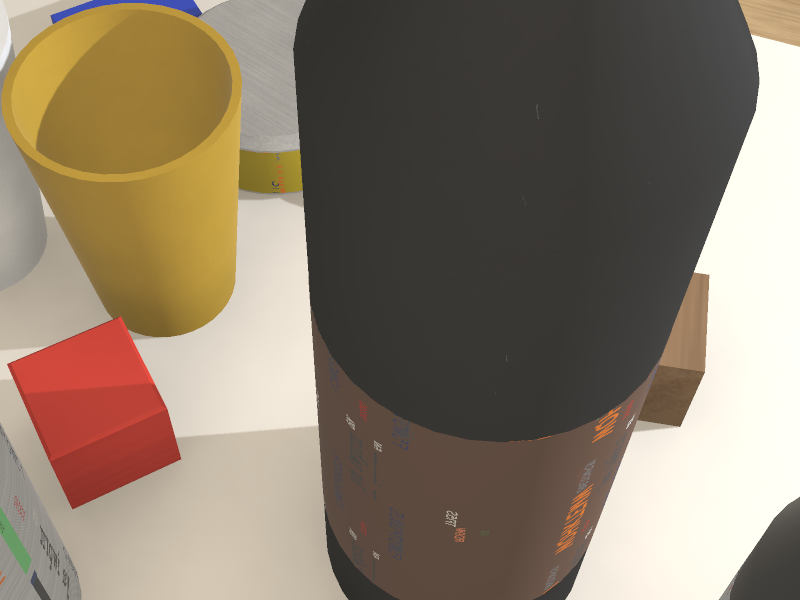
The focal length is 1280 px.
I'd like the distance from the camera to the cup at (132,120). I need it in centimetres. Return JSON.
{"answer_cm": 46}

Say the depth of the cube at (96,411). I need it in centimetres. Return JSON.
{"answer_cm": 41}

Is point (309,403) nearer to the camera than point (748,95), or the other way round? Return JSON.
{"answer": "point (748,95)"}

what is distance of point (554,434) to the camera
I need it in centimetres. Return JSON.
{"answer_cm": 29}

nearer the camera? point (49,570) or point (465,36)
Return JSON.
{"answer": "point (465,36)"}

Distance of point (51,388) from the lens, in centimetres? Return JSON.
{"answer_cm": 42}

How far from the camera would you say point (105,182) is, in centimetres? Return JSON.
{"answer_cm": 38}

